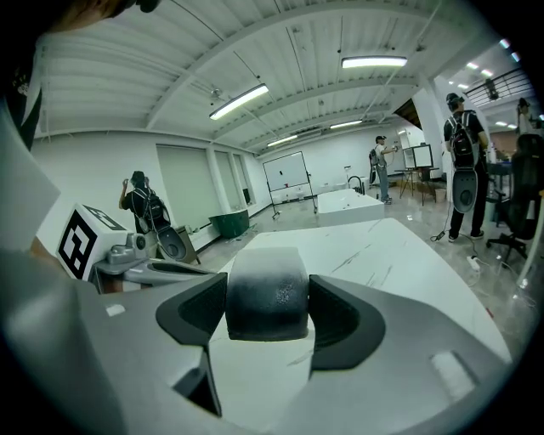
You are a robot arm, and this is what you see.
**Question:** Which is nearer to the camera, would you say: point (219, 213) or point (176, 202)?
**Answer:** point (176, 202)

**Question:** Which is nearer to the camera, would you say: point (303, 138) or point (242, 216)?
**Answer:** point (242, 216)

**Question:** Which is nearer to the camera, would you say: point (354, 131) or point (286, 169)?
**Answer:** point (286, 169)

**Question:** In three-dimensional space, how far apart are point (176, 202) and point (360, 142), in cm? A rough figure will do.
**Answer:** about 654 cm

**Question:** What's the distance from my viewpoint to point (360, 142), in cm? A rough figure will do.
**Answer:** about 418 cm

**Question:** How far do you reckon point (354, 131) is from point (303, 138), in cm? A rough figure will do.
**Answer:** about 217 cm

**Question:** Report the point-to-point distance between point (286, 169) and point (219, 213). In cm, please. A rough figure will do.
**Answer:** about 237 cm

